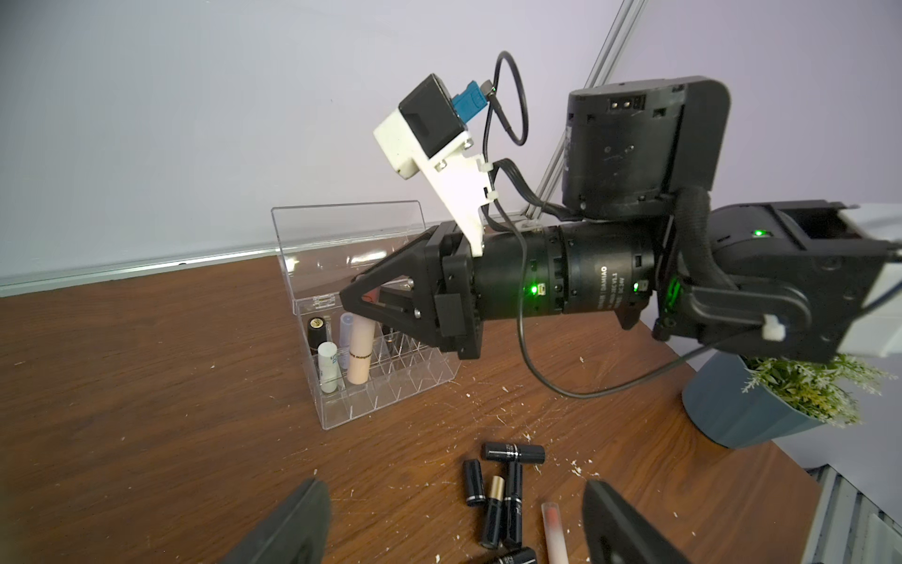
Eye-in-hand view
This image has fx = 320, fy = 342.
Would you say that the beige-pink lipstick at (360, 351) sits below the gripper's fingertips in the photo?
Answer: no
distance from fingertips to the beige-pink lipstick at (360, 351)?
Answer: 18.4cm
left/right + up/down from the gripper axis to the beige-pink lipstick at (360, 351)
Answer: left 7.5cm and down 6.2cm
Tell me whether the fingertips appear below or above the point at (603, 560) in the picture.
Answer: above
